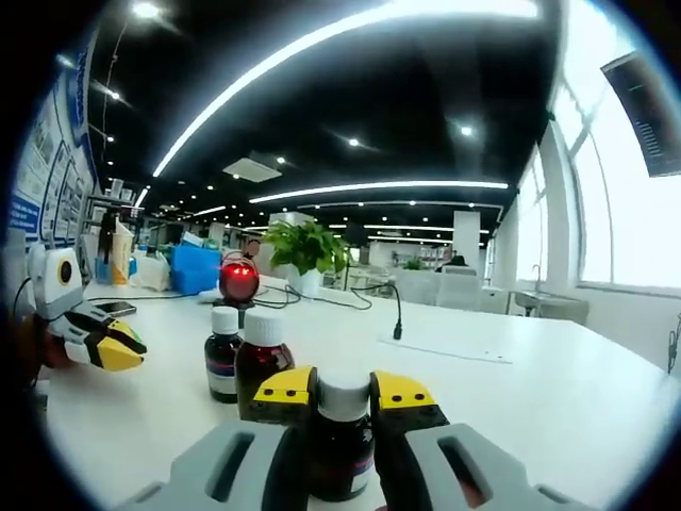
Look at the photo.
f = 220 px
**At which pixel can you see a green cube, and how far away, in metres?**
no green cube visible

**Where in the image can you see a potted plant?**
(303, 245)

